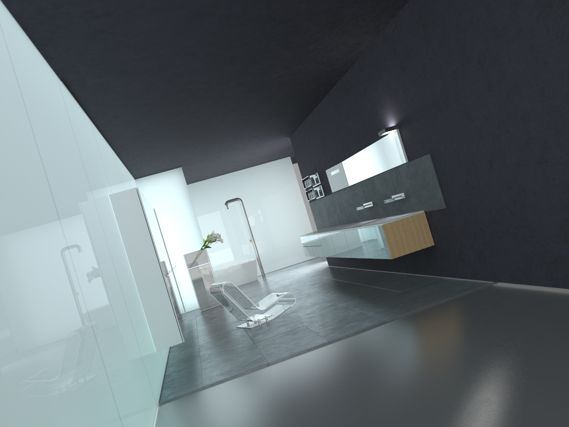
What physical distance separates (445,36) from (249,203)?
12.1m

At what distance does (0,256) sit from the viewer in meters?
2.23

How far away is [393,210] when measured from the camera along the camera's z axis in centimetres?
860

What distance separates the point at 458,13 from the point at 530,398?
4.20 meters

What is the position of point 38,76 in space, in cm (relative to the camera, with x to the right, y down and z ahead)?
(-216, -130, 432)

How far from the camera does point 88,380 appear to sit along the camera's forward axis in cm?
303

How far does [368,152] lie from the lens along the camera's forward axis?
29.1 ft

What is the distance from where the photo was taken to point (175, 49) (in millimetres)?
5646

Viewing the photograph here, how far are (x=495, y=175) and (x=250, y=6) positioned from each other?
333 centimetres

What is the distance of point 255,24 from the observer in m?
5.65

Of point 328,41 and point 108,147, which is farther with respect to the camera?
point 108,147

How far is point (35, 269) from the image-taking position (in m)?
2.66

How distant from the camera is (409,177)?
7675 millimetres

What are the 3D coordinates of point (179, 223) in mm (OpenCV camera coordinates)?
(-2814, -12, 13164)

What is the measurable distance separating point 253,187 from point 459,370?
14.0 meters

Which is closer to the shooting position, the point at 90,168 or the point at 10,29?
the point at 10,29

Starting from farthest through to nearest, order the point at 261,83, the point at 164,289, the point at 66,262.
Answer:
the point at 261,83
the point at 164,289
the point at 66,262

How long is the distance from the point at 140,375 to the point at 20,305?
285 cm

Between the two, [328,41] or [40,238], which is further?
[328,41]

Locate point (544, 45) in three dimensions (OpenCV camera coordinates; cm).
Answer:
(237, -163, 450)

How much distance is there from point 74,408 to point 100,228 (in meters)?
2.85

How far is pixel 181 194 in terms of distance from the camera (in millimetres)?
13214

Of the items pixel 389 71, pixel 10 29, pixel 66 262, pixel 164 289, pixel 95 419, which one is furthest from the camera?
pixel 389 71
